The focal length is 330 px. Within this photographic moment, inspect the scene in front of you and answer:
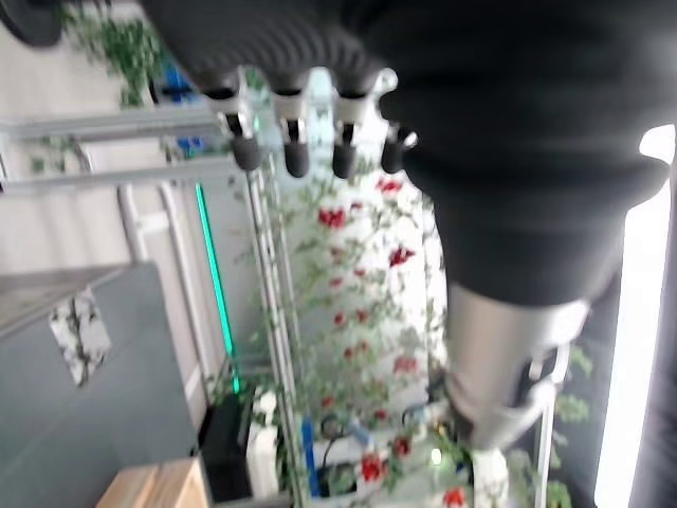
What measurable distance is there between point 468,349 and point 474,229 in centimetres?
4.2

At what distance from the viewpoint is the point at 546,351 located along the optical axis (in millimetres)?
91

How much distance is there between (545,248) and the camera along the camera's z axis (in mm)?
72

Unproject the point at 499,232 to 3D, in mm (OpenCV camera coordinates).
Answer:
(34, -9, 74)

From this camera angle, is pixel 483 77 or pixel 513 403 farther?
pixel 513 403

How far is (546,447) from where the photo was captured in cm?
115.9

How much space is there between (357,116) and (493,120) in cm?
10.1

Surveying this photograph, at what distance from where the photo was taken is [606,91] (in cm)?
5.5

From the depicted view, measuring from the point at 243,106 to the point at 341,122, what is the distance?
0.144 ft

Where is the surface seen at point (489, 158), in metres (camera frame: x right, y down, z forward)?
(0.029, -0.023, 0.068)

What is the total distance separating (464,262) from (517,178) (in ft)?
0.083

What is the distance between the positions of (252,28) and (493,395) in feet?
0.402

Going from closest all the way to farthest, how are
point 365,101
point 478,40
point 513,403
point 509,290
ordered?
point 478,40
point 509,290
point 513,403
point 365,101

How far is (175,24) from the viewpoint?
0.080 metres

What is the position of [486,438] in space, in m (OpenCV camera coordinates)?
(0.051, 0.061, 0.122)

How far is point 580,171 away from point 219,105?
121 mm

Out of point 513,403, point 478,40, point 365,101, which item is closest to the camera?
point 478,40

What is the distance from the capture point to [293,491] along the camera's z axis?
45.53 inches

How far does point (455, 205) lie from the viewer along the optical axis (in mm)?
76

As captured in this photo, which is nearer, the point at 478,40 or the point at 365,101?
the point at 478,40

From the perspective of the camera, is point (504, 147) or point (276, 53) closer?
point (504, 147)

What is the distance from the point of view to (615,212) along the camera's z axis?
6.7 cm

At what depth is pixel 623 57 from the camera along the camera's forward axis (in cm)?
5.2
